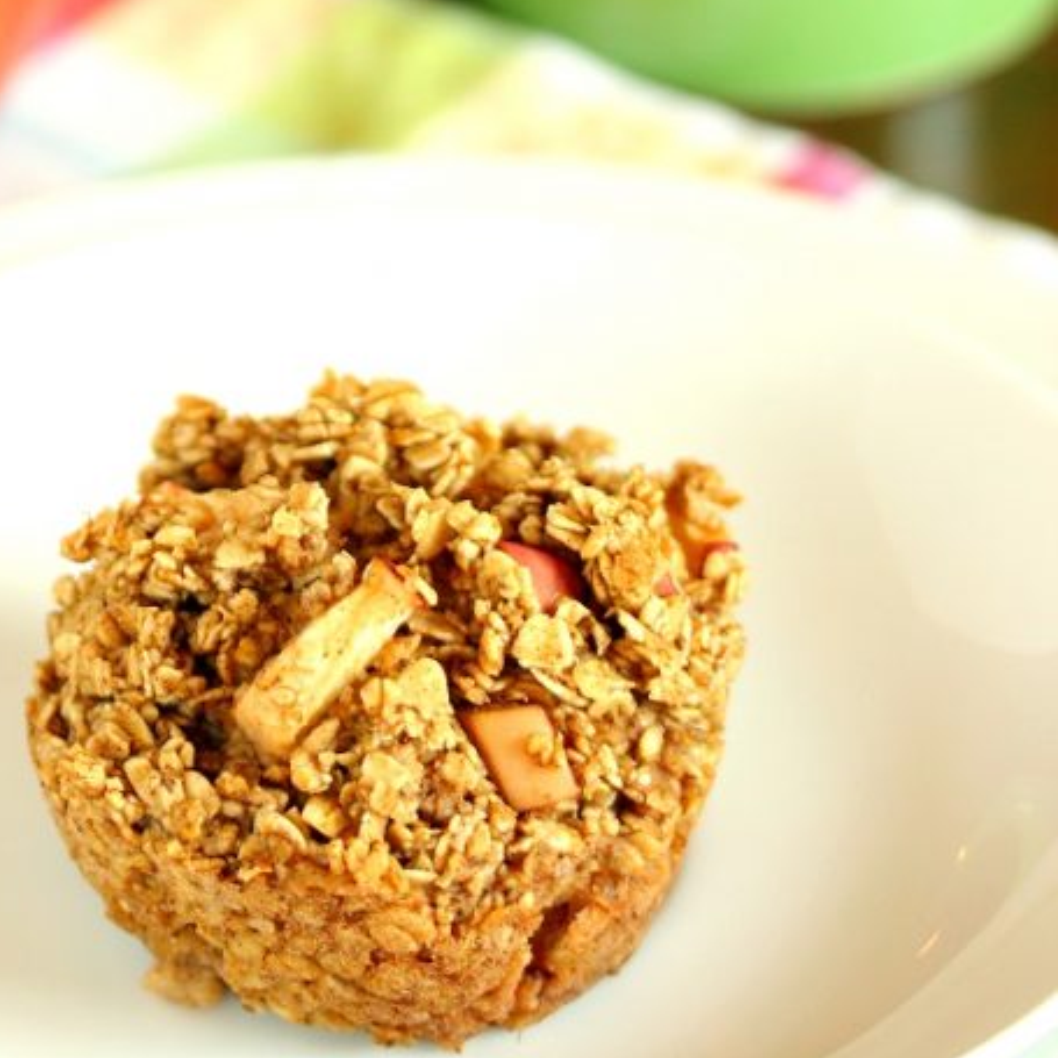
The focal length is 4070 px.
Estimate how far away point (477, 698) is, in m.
0.369
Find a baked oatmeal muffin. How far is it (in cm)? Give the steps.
Pixel: (391, 710)
Opposite edges: (36, 766), (740, 640)
Size in the image = sqrt((740 - 36)**2 + (766 - 640)**2) = 715 px
Actual size ~ 6.6 cm
Depth = focal length * actual size / size in the image = 4070 * 6.6 / 715 = 37.6 cm
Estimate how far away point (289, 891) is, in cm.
36.4
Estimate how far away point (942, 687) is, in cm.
39.4
